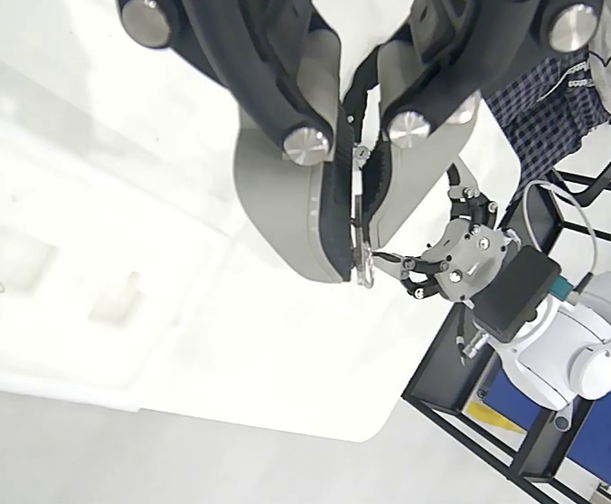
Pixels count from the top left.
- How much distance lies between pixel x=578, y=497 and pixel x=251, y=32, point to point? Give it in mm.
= 1470
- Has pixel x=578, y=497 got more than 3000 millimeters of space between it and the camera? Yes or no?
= No
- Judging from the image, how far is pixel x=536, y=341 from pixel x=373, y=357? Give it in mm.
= 359
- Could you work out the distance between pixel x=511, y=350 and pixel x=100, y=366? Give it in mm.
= 394
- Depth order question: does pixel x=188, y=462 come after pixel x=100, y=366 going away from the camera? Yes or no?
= Yes
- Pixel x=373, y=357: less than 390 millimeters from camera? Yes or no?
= No
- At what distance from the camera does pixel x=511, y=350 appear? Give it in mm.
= 398
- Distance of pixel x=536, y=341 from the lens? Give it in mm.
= 386
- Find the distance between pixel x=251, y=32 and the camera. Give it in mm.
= 69
